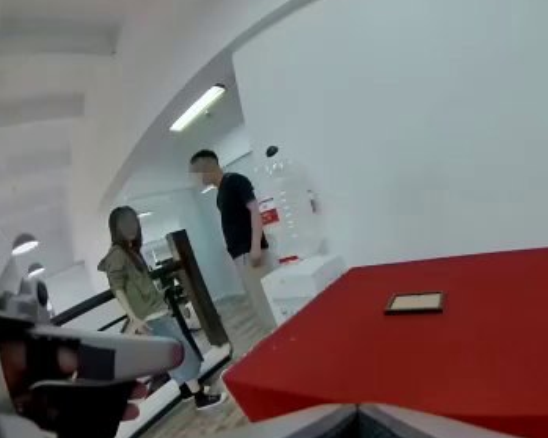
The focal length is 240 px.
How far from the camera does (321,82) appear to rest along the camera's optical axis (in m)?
1.115

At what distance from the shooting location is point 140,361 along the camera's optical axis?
14.6 centimetres

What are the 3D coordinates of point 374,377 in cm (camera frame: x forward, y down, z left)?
(31.7, 26.8, -16.1)

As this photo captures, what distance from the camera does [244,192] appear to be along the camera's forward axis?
1.893 metres

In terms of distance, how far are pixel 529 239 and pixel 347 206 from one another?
0.809 meters

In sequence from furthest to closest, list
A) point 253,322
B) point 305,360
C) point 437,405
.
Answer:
point 253,322, point 305,360, point 437,405

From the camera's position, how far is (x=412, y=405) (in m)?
0.222

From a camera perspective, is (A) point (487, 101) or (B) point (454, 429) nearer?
(B) point (454, 429)

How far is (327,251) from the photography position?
1.197m

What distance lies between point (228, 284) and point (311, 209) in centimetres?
442.2

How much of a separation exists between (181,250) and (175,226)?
3.146 m

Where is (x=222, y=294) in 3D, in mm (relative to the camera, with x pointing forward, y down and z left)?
(5150, 1577, 1178)

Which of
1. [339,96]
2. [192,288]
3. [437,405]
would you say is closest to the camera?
[437,405]

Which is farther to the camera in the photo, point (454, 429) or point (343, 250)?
point (343, 250)

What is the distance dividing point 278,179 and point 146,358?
3.139 feet

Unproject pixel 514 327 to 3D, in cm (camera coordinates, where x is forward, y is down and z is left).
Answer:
(26.7, 18.3, -45.3)

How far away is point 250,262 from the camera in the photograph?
1.826 meters

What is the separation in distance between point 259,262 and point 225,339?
113.5 centimetres

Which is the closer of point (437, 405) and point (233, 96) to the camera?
point (437, 405)

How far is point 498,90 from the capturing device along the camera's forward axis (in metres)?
0.630

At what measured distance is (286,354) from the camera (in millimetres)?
518

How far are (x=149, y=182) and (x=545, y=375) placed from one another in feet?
18.261

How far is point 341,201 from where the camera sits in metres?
1.117
